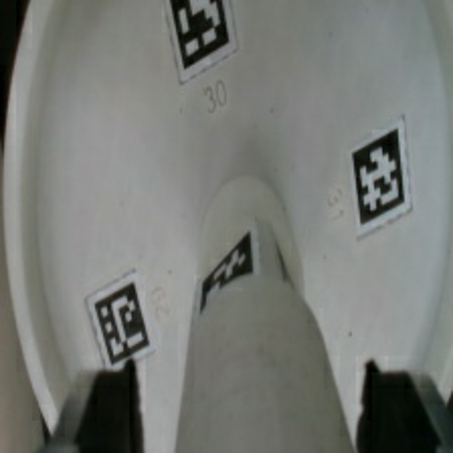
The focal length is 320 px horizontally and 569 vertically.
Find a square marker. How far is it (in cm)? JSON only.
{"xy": [201, 29], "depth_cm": 12.9}
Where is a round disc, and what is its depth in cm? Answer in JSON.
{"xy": [81, 193], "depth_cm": 14.0}
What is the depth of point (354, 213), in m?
0.14
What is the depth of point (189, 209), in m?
0.14
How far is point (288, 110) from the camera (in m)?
0.13
